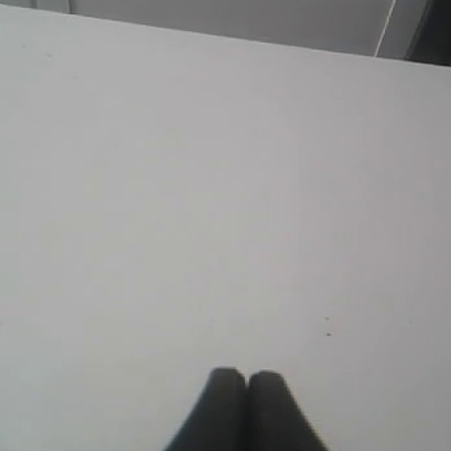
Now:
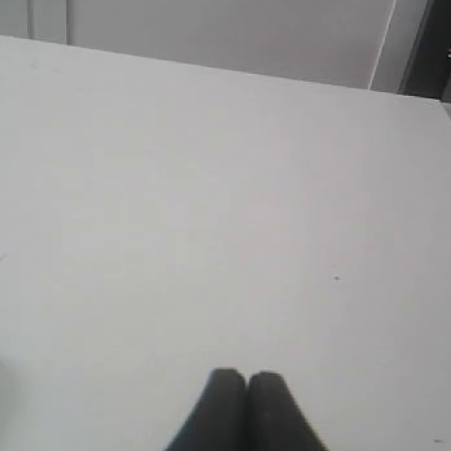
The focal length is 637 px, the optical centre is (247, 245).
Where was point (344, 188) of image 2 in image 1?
[343, 208]
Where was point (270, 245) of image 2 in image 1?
[262, 293]
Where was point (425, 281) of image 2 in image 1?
[416, 332]
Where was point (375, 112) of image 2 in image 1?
[384, 91]
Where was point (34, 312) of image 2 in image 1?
[30, 396]
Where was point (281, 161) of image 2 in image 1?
[280, 173]
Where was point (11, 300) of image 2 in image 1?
[7, 381]
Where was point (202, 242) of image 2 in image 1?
[195, 294]
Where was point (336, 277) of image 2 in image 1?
[327, 332]
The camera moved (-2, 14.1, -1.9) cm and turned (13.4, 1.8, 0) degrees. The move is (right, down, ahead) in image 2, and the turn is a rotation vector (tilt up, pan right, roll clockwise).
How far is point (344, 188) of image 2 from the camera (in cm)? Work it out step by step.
Same point in image 1: (343, 208)
Lens distortion: small
Corrected for the turn = (343, 208) rotated by (-13.4, -1.8, 0) degrees = (324, 358)
Shift in y = 358 − 188 = 170 px
Pixels from centre = 358 − 245 = 113 px
Depth = (focal length × move down − pixels from centre × move ahead) / shift = (637 × 14.1 − 113 × (-1.9)) / 170 = (8981.7 − (-214.7)) / 170 = 9196.4 / 170 = 54.1 cm
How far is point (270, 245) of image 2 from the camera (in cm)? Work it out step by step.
Same point in image 1: (262, 293)
Lens distortion: small
Corrected for the turn = (262, 293) rotated by (-13.4, -1.8, 0) degrees = (242, 448)
Shift in y = 448 − 245 = 203 px
Pixels from centre = 448 − 245 = 203 px
Depth = (focal length × move down − pixels from centre × move ahead) / shift = (637 × 14.1 − 203 × (-1.9)) / 203 = (8981.7 − (-385.7)) / 203 = 9367.4 / 203 = 46.1 cm
